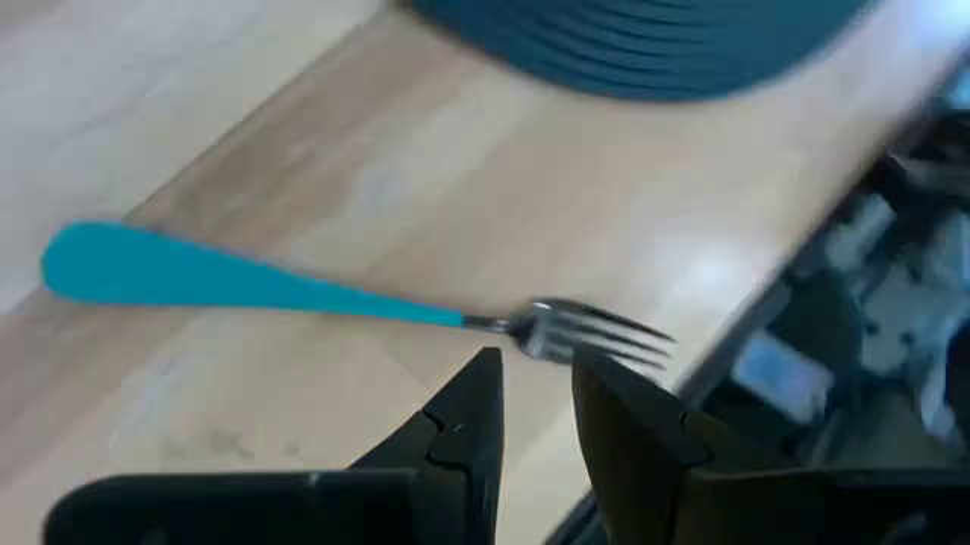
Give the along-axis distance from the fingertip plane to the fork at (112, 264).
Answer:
roughly 0.01 m
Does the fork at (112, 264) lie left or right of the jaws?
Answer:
left
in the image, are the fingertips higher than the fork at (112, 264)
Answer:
no
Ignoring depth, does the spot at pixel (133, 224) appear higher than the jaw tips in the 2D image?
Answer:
yes
